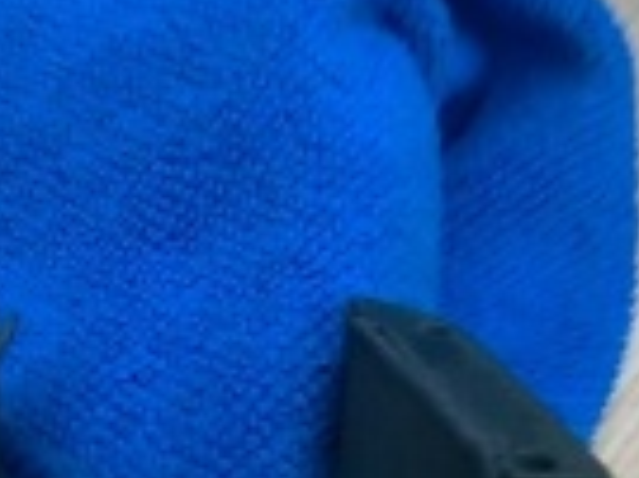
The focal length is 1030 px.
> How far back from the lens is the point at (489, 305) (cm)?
15.5 cm
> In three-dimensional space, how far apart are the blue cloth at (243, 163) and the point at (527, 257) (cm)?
6.1 cm
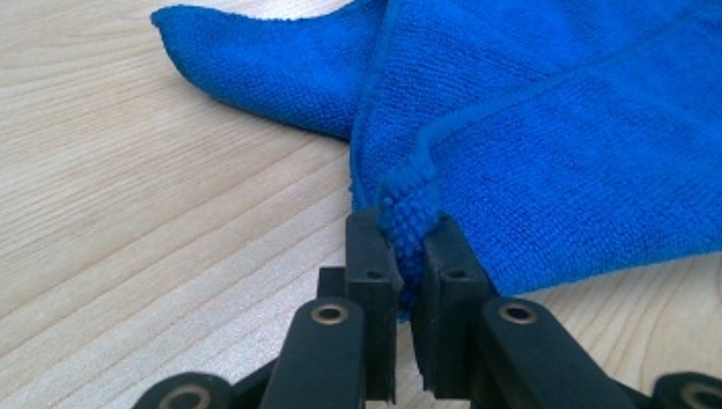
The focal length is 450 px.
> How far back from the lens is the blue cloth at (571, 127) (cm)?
16.6 cm
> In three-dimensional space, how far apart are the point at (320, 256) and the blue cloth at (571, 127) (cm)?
10.4 cm
